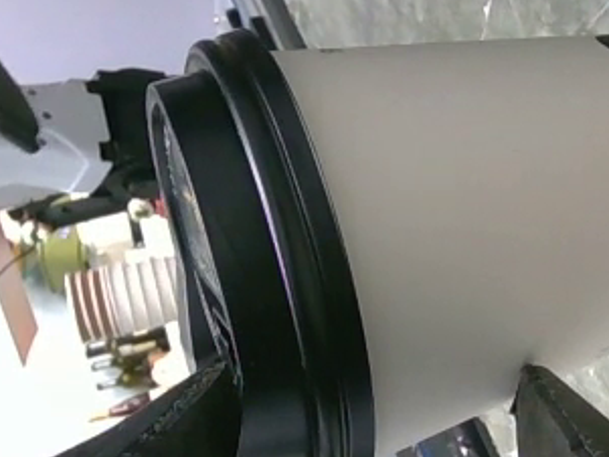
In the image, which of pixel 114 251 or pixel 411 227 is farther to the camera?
pixel 114 251

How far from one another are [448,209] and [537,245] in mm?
18

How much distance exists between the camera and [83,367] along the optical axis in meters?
3.09

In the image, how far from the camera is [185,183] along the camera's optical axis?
0.13 m

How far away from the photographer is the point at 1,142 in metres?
0.51

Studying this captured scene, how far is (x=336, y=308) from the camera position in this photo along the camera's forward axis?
116 mm

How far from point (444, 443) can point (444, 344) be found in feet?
1.04

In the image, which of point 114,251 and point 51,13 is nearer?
point 51,13

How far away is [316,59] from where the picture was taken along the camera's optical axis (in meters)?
0.14

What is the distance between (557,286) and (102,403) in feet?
10.07

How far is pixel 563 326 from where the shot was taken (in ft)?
0.44

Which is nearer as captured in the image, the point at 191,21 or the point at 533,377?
the point at 533,377

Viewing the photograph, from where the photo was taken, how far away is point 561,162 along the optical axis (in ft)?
0.44

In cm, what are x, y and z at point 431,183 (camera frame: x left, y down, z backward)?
(-2.0, -0.7, -12.5)

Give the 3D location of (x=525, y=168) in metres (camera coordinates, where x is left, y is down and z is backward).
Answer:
(-0.037, -0.010, -0.131)

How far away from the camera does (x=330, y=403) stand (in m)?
0.12

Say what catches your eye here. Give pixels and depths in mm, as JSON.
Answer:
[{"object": "white paper cup", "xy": [553, 187], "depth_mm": 132}]

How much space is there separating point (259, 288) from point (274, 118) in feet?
0.08
